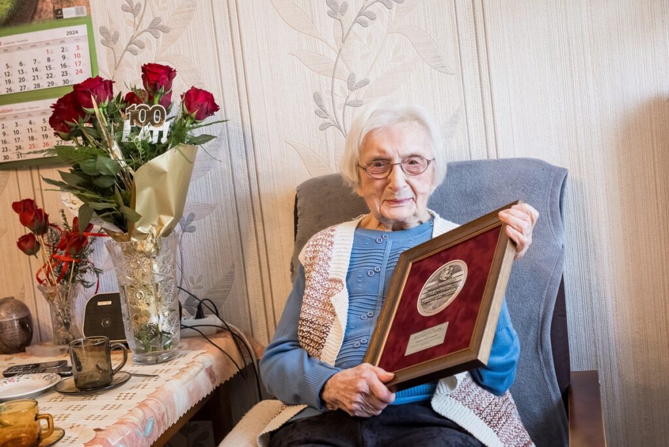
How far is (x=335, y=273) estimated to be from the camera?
4.52 feet

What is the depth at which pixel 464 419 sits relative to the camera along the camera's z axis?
1208 millimetres

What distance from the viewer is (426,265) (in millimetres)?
1208

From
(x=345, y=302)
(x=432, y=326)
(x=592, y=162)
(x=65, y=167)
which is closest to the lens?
(x=432, y=326)

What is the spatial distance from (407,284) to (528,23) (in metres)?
0.82

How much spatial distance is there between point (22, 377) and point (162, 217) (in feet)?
1.60

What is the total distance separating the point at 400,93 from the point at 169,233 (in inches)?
28.6

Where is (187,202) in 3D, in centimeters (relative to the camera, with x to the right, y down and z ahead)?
(-44, -6, 185)

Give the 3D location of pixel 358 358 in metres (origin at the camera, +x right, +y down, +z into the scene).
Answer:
(0.05, 0.28, 1.28)

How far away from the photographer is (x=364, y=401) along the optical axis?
1133 millimetres

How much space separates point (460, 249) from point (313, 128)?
737 mm

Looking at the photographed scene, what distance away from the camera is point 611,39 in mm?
1541

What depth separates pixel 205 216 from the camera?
1849mm

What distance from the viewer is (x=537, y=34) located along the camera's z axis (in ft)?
5.18

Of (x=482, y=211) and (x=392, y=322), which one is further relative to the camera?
(x=482, y=211)

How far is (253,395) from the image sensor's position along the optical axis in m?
1.87

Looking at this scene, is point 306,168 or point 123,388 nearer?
point 123,388

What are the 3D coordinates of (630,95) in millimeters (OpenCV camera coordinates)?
(747, -324, 1542)

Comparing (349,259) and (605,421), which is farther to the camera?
(605,421)

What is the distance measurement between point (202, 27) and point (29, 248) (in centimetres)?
82

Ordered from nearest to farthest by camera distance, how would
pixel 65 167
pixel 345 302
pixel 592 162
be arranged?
pixel 345 302 → pixel 592 162 → pixel 65 167

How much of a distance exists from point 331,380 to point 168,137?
74 cm

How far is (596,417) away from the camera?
121 cm
